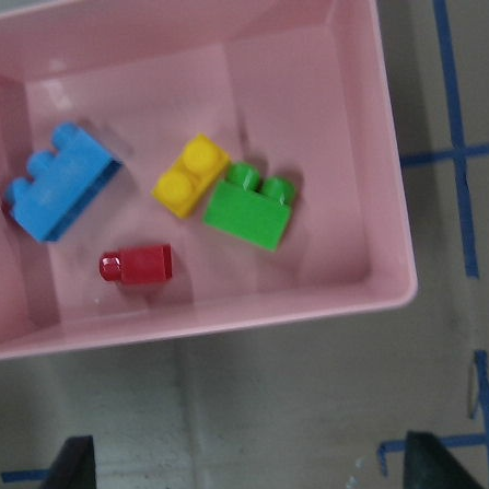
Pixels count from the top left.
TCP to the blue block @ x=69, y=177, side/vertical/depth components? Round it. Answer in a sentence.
To bring the fingertips to the blue block @ x=69, y=177, the gripper must move 5in to the left, 4in up and 10in forward.

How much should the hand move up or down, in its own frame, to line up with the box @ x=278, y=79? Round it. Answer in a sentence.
To line the gripper up with the box in its own frame, it must move 7in up.

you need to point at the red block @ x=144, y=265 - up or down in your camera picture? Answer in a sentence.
For the jaws to point directly at the red block @ x=144, y=265, the camera frame direction is up.

